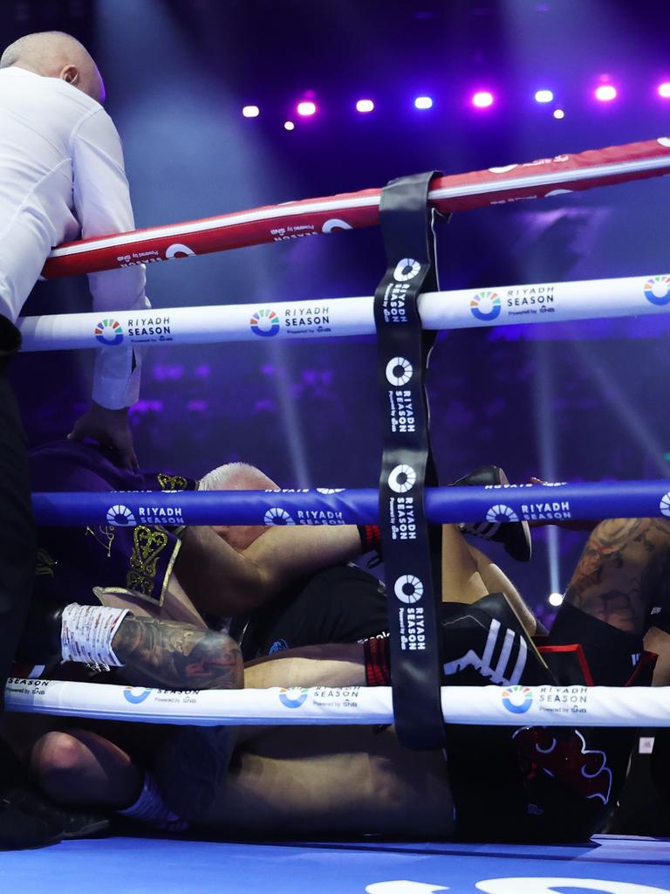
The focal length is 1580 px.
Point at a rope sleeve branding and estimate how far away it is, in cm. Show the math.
Pixel: (410, 463)
Opposite edges: (401, 182), (414, 745)
Span in the image = √((414 - 401)² + (745 - 182)²) = 563 px
Actual span ≈ 100.0 cm
Depth = focal length × actual span / span in the image = 1580 × 100.0 / 563 = 280.6 cm
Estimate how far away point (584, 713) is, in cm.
262.2
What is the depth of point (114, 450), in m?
3.479
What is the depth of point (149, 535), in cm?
332.4
